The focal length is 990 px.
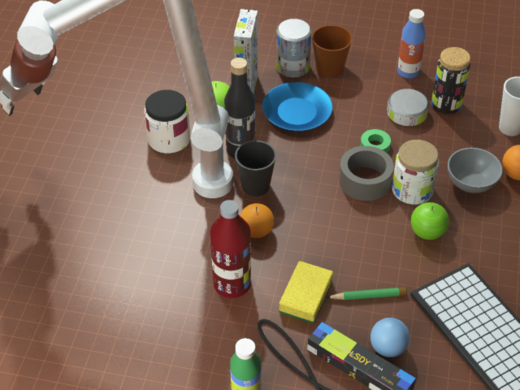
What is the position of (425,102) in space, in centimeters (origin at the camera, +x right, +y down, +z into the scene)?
(34.5, -19.2, 206.8)

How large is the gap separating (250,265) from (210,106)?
29.5 centimetres

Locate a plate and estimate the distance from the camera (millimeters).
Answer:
(297, 106), 2107 millimeters

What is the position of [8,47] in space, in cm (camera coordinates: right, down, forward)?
(-56.9, -33.4, 224.2)

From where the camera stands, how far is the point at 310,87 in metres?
2.126

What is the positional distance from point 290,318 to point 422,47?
0.708m

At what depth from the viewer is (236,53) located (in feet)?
6.629

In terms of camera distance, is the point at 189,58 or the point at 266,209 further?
the point at 266,209

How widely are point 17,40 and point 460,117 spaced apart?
931 mm

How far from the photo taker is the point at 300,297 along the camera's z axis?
174.4cm

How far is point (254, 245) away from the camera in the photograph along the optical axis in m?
1.861

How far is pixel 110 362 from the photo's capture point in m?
1.693

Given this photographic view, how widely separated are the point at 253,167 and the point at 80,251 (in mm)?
376

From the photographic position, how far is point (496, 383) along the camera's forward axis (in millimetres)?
1646

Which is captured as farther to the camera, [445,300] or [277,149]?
[277,149]

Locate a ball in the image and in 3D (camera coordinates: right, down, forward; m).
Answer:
(390, 337), at (0.218, 0.238, 1.653)

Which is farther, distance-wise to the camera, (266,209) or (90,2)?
(266,209)

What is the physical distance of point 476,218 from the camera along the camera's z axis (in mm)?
1905

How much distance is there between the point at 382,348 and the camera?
1.662 m
